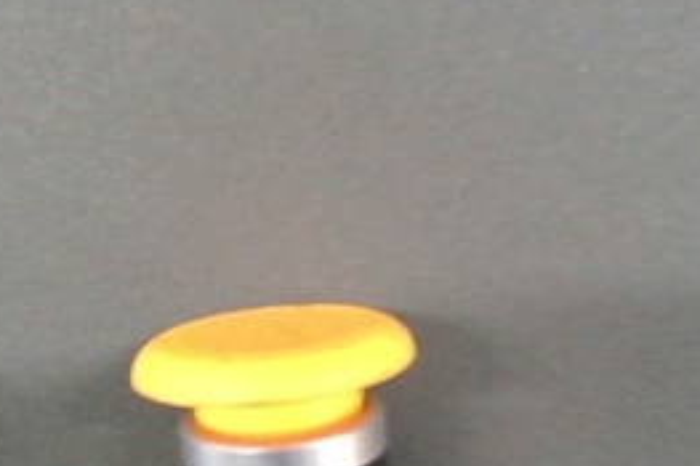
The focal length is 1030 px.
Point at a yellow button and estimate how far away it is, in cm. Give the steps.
Position in the image: (275, 374)
Edges: (134, 386), (407, 363)
Size in pixels = sqrt((407 - 134)**2 + (386 - 363)**2) = 274 px
True size ~ 3.9 cm
Distance = focal length * true size / size in pixels = 1030 * 3.9 / 274 = 14.7 cm
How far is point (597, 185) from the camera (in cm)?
15.9
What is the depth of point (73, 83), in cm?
15.8
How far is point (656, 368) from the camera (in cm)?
16.4
